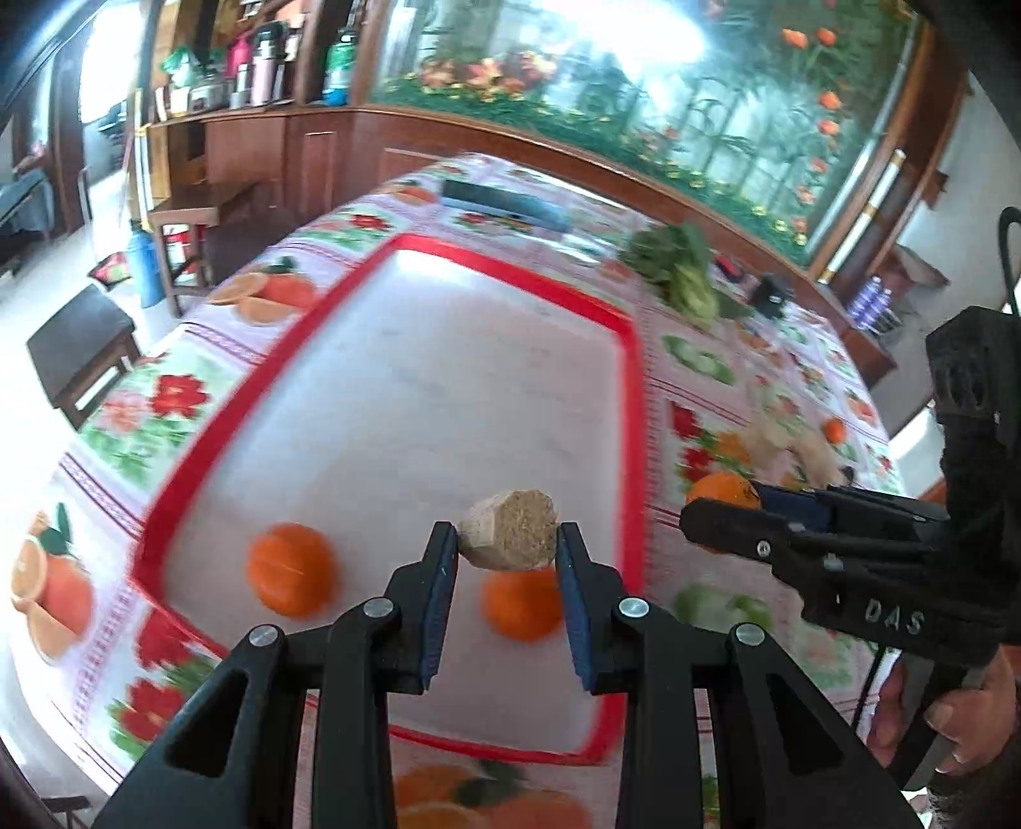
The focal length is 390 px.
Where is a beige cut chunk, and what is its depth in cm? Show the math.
Position in the image: (508, 530)
Edges: (459, 531), (556, 529)
Size in pixels = √((556 - 459)² + (531 - 529)²) = 97 px
True size ≈ 2.9 cm
Distance = focal length × true size / size in pixels = 390 × 2.9 / 97 = 11.7 cm
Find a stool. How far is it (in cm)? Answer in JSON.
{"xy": [207, 197], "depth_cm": 85.2}
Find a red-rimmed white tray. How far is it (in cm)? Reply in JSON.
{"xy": [448, 375], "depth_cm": 23.5}
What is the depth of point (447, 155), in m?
1.043
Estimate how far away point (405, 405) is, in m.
0.213
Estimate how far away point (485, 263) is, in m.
0.285
